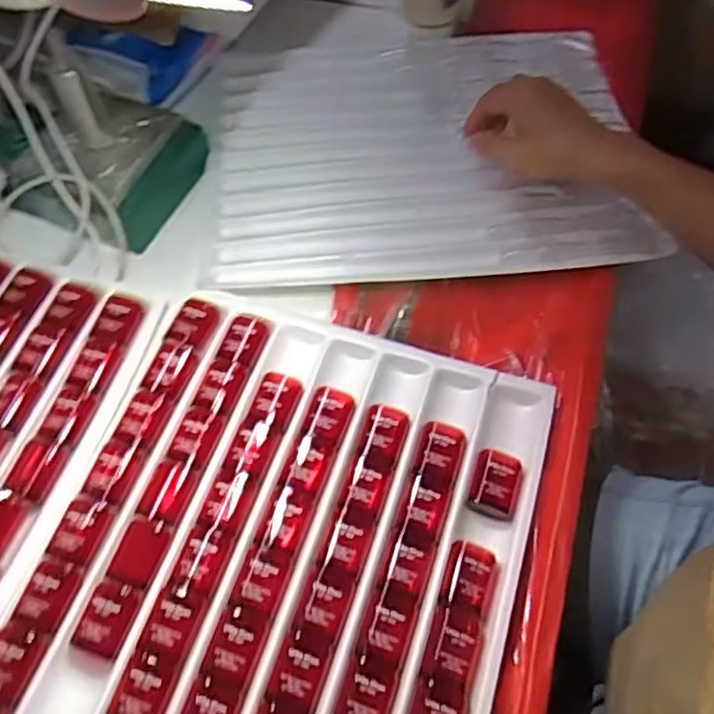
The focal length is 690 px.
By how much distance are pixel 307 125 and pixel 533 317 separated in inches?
11.56

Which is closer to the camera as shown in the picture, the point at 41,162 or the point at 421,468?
the point at 421,468

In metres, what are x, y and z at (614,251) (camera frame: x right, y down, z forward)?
(0.209, -0.086, 0.557)

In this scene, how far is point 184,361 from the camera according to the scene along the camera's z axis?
51.8 cm

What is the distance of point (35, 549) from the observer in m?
0.461

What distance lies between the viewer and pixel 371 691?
0.399 meters

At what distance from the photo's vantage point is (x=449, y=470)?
46.9 cm

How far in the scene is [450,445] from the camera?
47.6 centimetres

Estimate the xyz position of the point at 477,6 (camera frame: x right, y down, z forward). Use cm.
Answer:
(12.9, -37.3, 73.0)

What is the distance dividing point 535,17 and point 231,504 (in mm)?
602

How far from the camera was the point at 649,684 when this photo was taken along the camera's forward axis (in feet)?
1.376

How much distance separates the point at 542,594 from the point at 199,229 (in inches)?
15.76

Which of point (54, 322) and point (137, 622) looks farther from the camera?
point (54, 322)

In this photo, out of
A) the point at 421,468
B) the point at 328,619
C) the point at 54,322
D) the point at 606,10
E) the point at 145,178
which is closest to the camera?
the point at 328,619

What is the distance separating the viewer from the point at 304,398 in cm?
50.1

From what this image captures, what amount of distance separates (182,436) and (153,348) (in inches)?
4.00

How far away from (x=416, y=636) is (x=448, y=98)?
49.3 centimetres

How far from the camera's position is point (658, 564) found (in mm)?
494

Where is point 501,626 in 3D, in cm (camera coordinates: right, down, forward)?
(8.9, 16.6, 42.1)

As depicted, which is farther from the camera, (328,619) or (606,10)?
(606,10)

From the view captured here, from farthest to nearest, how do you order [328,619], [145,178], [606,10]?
[606,10], [145,178], [328,619]

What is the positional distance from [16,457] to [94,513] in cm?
7.5

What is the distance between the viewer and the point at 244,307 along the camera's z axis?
1.823 feet
